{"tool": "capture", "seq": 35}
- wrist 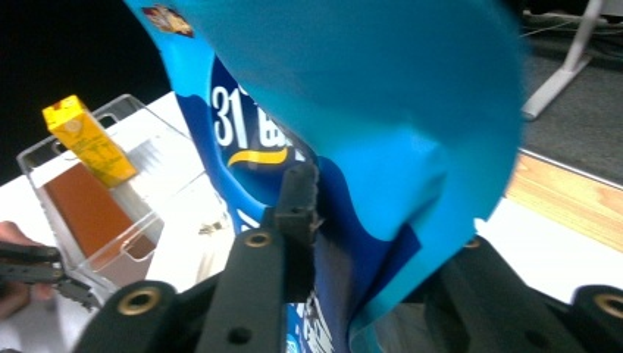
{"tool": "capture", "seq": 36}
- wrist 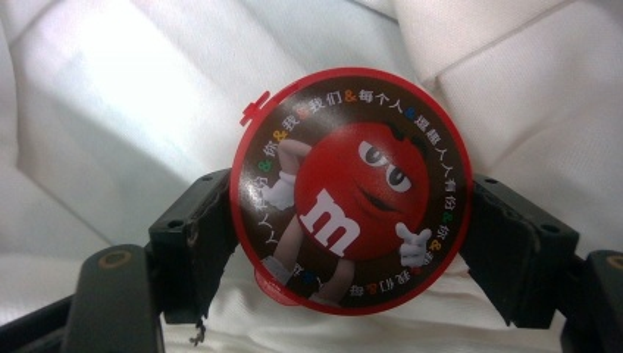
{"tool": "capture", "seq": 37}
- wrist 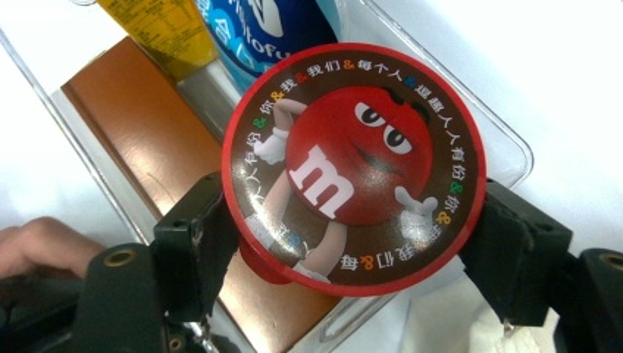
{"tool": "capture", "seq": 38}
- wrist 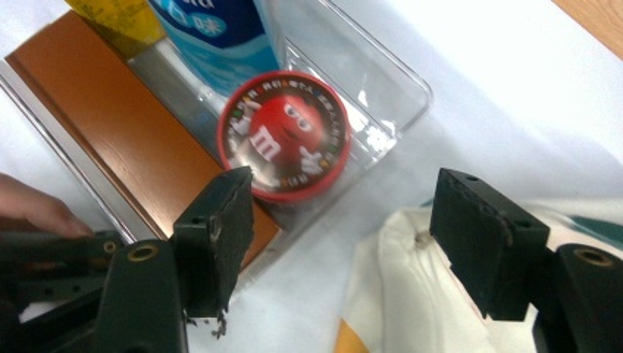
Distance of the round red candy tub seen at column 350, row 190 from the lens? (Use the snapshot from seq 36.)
0.083 m
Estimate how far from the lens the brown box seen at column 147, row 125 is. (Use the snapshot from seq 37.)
0.168 m
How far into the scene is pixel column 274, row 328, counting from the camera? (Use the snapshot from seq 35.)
0.049 m
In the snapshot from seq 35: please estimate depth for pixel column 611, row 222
0.290 m
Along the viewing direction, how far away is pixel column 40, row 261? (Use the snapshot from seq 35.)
0.292 m
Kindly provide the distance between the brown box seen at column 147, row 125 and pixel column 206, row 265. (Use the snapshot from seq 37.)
0.123 m
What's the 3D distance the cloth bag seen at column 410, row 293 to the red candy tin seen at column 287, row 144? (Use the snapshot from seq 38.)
0.086 m
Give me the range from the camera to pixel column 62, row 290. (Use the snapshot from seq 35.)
0.287 m
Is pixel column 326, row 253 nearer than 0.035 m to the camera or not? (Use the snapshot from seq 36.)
no
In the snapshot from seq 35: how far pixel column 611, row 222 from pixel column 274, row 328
0.371 m
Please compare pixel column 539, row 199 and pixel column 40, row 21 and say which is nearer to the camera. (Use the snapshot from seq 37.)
pixel column 539, row 199
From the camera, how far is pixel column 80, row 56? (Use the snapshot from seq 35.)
1.006 m
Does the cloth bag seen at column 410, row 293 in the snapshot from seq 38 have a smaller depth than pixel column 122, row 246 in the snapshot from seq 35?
yes
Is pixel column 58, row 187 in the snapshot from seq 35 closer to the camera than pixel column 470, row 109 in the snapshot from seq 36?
no
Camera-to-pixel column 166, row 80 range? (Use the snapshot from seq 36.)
0.146 m
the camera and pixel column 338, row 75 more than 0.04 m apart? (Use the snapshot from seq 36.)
yes
